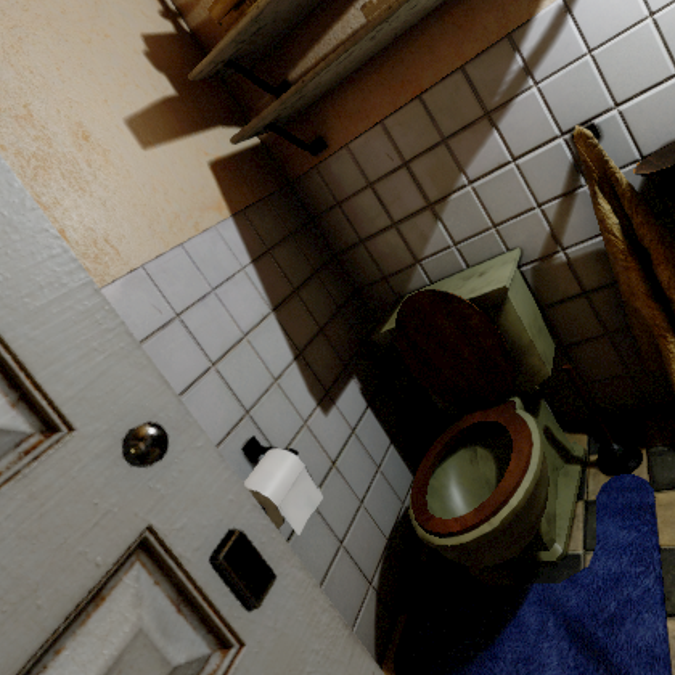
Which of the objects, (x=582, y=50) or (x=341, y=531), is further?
(x=341, y=531)

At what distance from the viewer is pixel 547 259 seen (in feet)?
6.10

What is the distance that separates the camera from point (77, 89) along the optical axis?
1.51m

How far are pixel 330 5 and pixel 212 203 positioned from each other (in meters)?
0.82

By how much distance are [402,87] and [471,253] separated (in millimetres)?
672

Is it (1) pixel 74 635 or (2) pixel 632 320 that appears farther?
(2) pixel 632 320

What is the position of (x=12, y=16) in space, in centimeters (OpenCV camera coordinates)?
(-95, -94, 141)

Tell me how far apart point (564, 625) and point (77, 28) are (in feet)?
7.61

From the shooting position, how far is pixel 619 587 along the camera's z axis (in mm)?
1515

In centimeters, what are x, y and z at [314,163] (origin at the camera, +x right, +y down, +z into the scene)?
(-10, -73, 205)

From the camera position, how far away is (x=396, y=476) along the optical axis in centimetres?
213

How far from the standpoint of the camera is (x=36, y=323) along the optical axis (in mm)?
641

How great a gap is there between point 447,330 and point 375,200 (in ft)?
2.03

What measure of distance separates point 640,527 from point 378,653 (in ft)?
3.00

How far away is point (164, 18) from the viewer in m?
1.88

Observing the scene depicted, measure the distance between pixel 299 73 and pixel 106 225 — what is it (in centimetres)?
96

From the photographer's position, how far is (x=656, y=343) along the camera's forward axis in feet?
5.69

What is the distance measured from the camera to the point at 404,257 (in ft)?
6.91

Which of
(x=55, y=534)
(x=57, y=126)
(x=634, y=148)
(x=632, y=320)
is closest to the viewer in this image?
(x=55, y=534)

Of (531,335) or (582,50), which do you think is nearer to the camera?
(582,50)

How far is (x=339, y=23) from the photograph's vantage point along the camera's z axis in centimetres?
172

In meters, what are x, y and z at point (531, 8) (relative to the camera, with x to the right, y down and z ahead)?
(0.60, -1.01, 1.46)

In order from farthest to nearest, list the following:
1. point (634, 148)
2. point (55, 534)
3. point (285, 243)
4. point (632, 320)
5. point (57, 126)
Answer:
point (285, 243) → point (632, 320) → point (634, 148) → point (57, 126) → point (55, 534)
